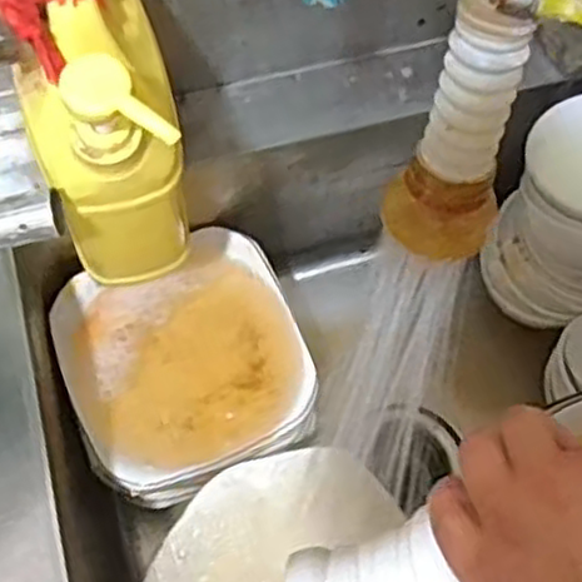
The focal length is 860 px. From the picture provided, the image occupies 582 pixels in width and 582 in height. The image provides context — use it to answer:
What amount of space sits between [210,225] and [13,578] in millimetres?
307

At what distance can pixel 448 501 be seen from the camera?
370mm

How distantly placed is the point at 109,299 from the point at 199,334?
7.8 cm

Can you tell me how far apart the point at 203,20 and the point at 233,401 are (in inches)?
11.30

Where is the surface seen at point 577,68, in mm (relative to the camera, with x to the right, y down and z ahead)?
(222, -172, 648)

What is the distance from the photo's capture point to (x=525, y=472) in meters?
0.336

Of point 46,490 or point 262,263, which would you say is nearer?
point 46,490

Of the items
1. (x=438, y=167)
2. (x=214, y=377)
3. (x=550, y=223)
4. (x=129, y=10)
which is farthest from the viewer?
(x=214, y=377)

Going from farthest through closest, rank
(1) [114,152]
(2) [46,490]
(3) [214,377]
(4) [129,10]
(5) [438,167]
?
(3) [214,377] → (2) [46,490] → (4) [129,10] → (1) [114,152] → (5) [438,167]

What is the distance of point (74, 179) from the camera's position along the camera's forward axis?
1.361 ft

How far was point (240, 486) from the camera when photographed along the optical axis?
26.27 inches

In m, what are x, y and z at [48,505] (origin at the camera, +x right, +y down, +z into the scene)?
(-0.142, 0.125, 0.519)

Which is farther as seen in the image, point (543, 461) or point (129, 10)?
point (129, 10)

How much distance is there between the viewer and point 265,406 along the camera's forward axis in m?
0.688

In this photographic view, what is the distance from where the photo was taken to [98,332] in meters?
0.682

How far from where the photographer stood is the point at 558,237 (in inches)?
24.51

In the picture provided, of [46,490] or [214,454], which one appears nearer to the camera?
[46,490]

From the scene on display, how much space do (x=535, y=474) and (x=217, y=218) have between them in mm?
428

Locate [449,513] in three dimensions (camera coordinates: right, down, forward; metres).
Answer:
(0.066, 0.092, 0.362)

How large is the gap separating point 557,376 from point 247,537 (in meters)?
0.275

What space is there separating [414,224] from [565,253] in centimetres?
32.7

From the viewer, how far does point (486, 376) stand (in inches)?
30.89

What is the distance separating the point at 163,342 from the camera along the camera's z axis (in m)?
0.710
